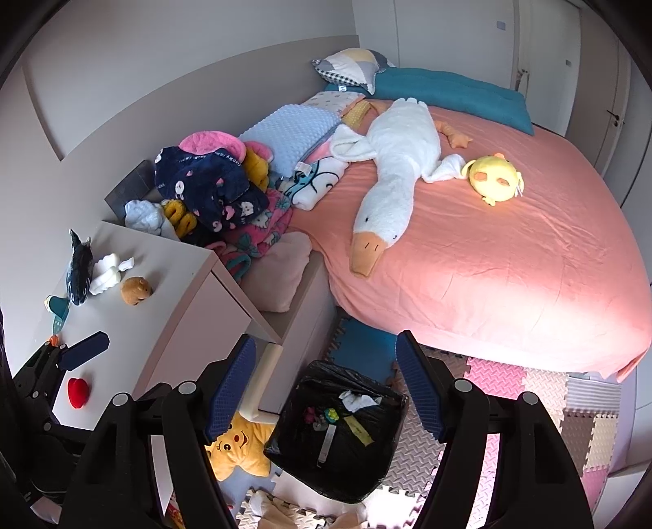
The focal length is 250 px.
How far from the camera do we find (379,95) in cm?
124.2

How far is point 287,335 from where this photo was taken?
0.586m

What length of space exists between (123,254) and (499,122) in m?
1.830

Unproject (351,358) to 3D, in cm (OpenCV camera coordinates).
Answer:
(10.3, 32.8, 93.1)

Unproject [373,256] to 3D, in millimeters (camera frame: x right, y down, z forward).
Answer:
(113, -40, 589)

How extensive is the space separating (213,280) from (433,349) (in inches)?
33.76

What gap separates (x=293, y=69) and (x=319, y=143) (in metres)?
0.696

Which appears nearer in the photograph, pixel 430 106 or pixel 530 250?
pixel 530 250

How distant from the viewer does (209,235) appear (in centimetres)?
54.2

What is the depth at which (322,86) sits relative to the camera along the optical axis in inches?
52.02

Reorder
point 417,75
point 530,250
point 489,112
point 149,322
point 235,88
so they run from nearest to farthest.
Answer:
point 149,322, point 530,250, point 235,88, point 489,112, point 417,75

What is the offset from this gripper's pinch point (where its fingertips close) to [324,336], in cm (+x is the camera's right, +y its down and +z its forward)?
(-0.4, 18.9, 75.6)

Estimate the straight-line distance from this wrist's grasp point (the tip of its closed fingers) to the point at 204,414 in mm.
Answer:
76

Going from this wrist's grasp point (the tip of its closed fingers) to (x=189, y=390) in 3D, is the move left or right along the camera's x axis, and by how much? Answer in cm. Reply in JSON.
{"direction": "left", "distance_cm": 4.8}

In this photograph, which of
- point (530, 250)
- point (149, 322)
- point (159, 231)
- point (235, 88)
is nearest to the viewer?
point (149, 322)

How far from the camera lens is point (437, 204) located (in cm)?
68.5

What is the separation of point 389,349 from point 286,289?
0.540 m

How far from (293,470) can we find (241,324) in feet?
1.647

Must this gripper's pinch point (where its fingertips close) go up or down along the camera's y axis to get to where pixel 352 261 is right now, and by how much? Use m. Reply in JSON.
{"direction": "up", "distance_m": 0.066}

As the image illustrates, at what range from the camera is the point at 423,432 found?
71.1cm

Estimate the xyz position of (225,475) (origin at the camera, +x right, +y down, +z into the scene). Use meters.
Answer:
(-0.361, 0.733, 0.636)

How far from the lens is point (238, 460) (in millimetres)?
666

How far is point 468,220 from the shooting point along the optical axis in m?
0.641

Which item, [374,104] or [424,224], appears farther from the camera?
[374,104]

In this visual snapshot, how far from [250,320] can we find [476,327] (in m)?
0.636

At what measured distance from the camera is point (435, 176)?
2.371 ft
